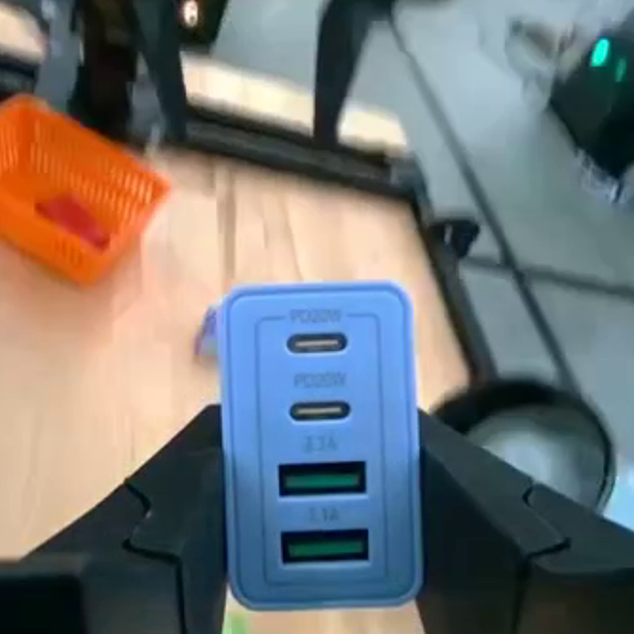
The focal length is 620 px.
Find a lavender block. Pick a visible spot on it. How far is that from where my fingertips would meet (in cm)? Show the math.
Where the fingertips would meet: at (318, 432), depth ≈ 10.9 cm
Lavender block: at (319, 443), depth ≈ 8.6 cm
Ahead = object depth − fingertip depth = 8.6 − 10.9 = -2.3 cm
Right of the fingertips ≈ -0.2 cm
Down from the fingertips ≈ -0.2 cm
Distance = √(ahead² + right² + down²) = √((-2.3)² + (-0.2)² + (-0.2)²) = 2.3 cm
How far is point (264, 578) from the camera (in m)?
0.086
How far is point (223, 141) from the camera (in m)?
0.651
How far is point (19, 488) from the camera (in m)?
0.378
